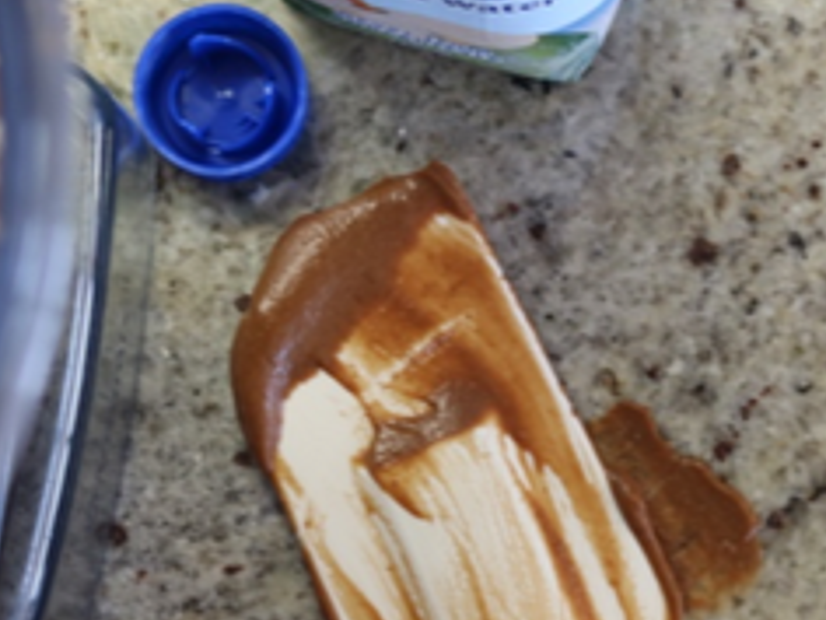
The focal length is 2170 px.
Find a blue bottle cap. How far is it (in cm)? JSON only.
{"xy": [222, 92], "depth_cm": 34.9}
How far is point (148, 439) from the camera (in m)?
0.346
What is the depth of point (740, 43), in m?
0.348
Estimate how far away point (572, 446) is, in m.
0.338
